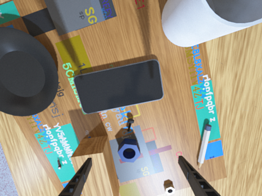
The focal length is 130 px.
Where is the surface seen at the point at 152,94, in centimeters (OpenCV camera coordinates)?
(3.9, -0.7, 22.4)

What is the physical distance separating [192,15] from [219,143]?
0.835 feet

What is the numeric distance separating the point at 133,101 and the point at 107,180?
14.1 cm

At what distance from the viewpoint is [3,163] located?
0.980m

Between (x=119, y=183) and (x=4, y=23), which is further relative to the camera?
(x=119, y=183)

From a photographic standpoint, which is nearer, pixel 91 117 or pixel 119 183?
pixel 91 117

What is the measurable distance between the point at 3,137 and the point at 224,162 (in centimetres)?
46.6

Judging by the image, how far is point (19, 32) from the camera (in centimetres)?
18.7

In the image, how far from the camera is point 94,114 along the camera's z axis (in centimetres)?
24.0

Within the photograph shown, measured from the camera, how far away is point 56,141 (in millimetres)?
252

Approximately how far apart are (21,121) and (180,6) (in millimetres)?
318

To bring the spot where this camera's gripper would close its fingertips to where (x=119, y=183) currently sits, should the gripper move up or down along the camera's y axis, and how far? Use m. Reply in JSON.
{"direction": "down", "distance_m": 0.112}

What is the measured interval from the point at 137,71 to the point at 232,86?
18.2 centimetres

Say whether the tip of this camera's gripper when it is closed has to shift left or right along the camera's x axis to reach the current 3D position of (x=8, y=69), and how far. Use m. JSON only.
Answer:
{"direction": "left", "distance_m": 0.215}

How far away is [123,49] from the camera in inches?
8.37

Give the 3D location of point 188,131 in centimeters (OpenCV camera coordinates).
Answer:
(11.7, 6.7, 25.2)

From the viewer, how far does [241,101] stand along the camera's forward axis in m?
0.242

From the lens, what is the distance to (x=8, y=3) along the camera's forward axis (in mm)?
194

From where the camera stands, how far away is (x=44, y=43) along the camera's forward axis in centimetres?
20.9

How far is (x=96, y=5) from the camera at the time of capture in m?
0.196

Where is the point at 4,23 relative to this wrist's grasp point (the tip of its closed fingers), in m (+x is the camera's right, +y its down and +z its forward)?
(-0.208, -0.199, 0.041)

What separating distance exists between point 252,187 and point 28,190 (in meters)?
0.519

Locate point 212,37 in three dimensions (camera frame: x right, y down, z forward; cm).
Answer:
(9.6, -7.1, 14.6)

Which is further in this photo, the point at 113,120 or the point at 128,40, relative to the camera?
the point at 113,120

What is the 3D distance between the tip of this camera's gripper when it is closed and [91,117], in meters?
0.123
